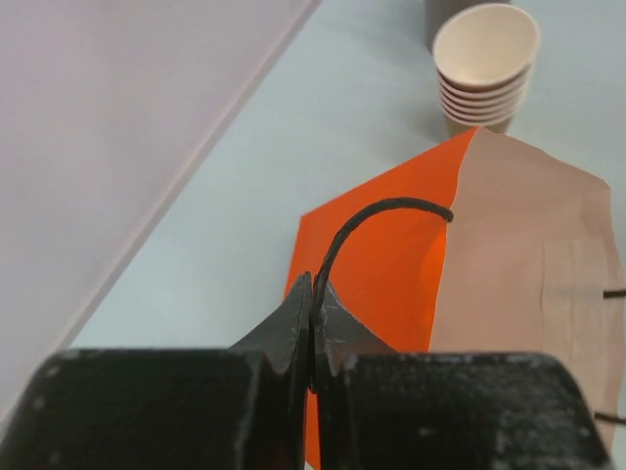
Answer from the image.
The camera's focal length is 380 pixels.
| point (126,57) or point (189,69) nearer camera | point (126,57) |
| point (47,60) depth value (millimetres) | 407 |
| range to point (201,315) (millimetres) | 523 |
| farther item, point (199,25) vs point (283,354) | point (199,25) |
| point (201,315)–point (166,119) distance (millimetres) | 286 |
